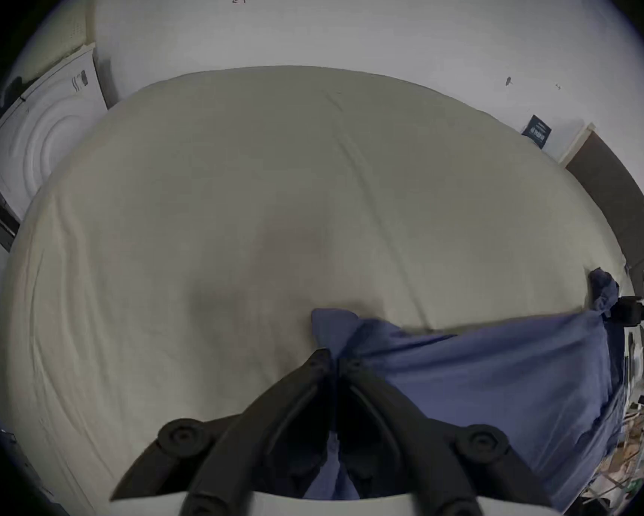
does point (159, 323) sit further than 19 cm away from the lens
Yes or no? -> No
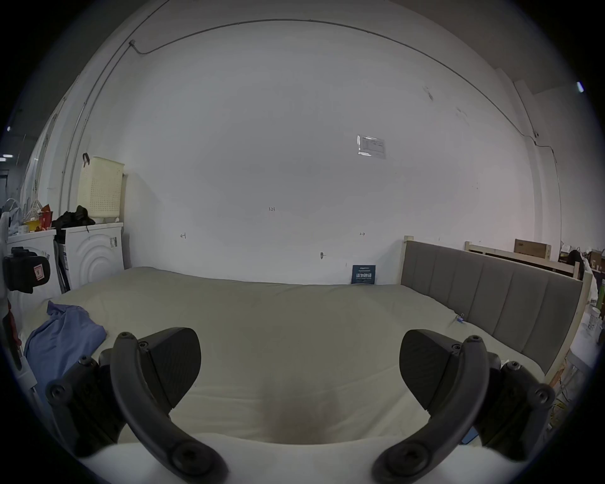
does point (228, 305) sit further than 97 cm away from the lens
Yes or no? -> No
